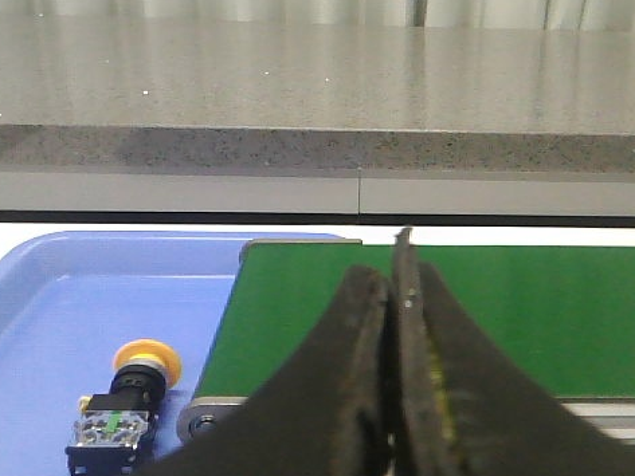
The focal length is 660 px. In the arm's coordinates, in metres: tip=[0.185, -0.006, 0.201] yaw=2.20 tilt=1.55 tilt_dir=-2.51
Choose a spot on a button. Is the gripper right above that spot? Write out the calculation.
Button: pixel (124, 410)
Spot straight below the gripper: below the image
Error right in the image ≈ -0.120 m
Error up in the image ≈ 0.173 m
Image right, in the arm's axes = (cos(yaw), sin(yaw)) = (cos(2.20), sin(2.20)) = (-0.589, 0.808)
Image up, in the arm's axes = (-sin(yaw), cos(yaw)) = (-0.808, -0.589)
Move = error right · image right + error up · image up = -0.120 · (-0.589, 0.808) + 0.173 · (-0.808, -0.589) = (-0.069, -0.199) m
Goal = tip + move = (0.185, -0.006) + (-0.069, -0.199) = (0.116, -0.205) m
Distance to move = √((-0.069)² + (-0.199)²) = 0.211 m
Lined up (within 0.02 m)? 0.211 ≥ 0.02, so no
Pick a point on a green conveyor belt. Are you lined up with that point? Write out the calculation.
Green conveyor belt: pixel (563, 313)
Spot straight below the gripper: below the image
Error right in the image ≈ 0.109 m
Error up in the image ≈ 0.214 m
Image right, in the arm's axes = (cos(yaw), sin(yaw)) = (cos(2.20), sin(2.20)) = (-0.589, 0.808)
Image up, in the arm's axes = (-sin(yaw), cos(yaw)) = (-0.808, -0.589)
Move = error right · image right + error up · image up = 0.109 · (-0.589, 0.808) + 0.214 · (-0.808, -0.589) = (-0.237, -0.038) m
Goal = tip + move = (0.185, -0.006) + (-0.237, -0.038) = (-0.052, -0.044) m
Distance to move = √((-0.237)² + (-0.038)²) = 0.240 m
Lined up (within 0.02 m)? 0.240 ≥ 0.02, so no
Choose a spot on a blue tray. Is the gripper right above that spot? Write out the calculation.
Blue tray: pixel (39, 321)
Spot straight below the gripper: below the image
Error right in the image ≈ -0.220 m
Error up in the image ≈ 0.287 m
Image right, in the arm's axes = (cos(yaw), sin(yaw)) = (cos(2.20), sin(2.20)) = (-0.589, 0.808)
Image up, in the arm's axes = (-sin(yaw), cos(yaw)) = (-0.808, -0.589)
Move = error right · image right + error up · image up = -0.220 · (-0.589, 0.808) + 0.287 · (-0.808, -0.589) = (-0.102, -0.347) m
Goal = tip + move = (0.185, -0.006) + (-0.102, -0.347) = (0.083, -0.353) m
Distance to move = √((-0.102)² + (-0.347)²) = 0.362 m
Lined up (within 0.02 m)? 0.362 ≥ 0.02, so no
